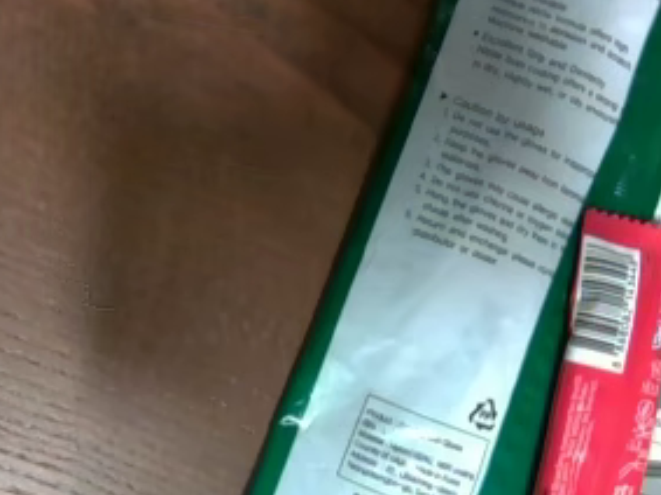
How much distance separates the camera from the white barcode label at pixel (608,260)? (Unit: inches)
around 7.7 in
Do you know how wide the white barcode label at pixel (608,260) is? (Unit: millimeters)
around 15 mm
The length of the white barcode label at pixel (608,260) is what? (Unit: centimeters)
around 3.2 cm
